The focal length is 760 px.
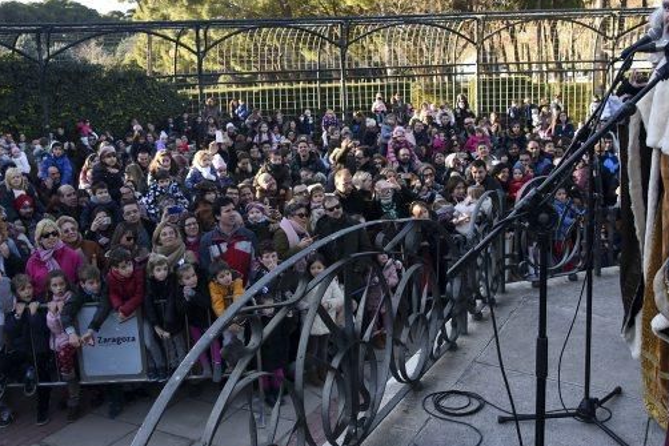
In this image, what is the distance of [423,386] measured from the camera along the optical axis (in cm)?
355

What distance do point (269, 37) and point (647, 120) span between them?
16386mm

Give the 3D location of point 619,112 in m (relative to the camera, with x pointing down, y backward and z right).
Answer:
(-0.31, -2.07, 0.79)

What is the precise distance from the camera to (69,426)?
5.69m

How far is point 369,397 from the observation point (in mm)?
3039

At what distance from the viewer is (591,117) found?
2.47 metres

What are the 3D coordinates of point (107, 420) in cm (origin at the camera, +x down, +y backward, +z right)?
(146, -574, -169)

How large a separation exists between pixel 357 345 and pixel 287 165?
7.47 metres

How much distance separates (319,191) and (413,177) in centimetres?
219

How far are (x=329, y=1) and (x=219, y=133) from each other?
21.2 m

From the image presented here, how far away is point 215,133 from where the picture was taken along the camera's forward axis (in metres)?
14.3

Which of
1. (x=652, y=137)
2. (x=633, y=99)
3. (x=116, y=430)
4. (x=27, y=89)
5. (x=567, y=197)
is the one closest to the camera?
(x=633, y=99)

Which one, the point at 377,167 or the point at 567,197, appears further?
the point at 377,167

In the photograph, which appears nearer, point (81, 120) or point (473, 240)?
point (473, 240)

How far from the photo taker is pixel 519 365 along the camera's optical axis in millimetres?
3791

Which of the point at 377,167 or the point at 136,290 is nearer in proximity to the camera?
the point at 136,290

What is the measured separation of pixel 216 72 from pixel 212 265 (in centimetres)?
1306

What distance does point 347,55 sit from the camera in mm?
18183

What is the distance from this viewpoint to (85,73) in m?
18.8

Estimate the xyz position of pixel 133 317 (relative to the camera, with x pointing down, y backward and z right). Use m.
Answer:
(0.70, -5.74, -1.49)

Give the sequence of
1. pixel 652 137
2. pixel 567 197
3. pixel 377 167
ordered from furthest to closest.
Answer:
pixel 377 167 > pixel 567 197 > pixel 652 137

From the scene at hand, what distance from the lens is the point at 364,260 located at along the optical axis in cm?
317

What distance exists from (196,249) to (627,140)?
4.35m
